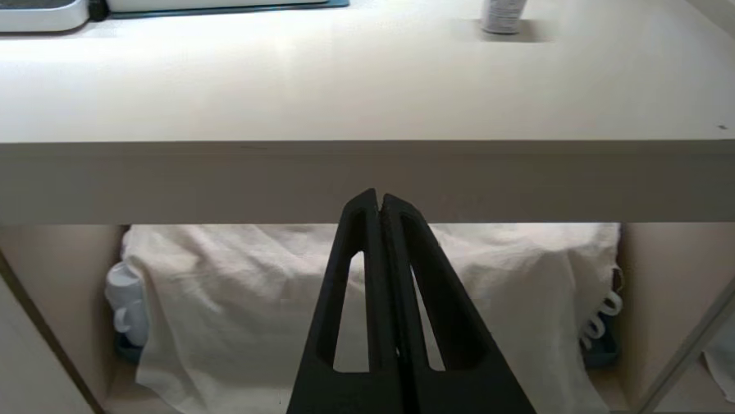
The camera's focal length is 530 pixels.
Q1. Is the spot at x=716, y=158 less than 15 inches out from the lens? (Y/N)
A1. N

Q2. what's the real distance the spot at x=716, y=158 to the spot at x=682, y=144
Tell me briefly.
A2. I get 1.6 inches.

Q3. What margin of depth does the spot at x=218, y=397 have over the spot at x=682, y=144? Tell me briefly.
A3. The spot at x=218, y=397 is 12.6 inches farther back.

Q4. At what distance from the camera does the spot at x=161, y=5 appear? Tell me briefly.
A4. About 25.8 inches from the camera.

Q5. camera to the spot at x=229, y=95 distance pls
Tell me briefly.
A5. Close to 20.1 inches.

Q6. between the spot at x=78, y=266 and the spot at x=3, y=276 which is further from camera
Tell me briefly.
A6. That's the spot at x=78, y=266.

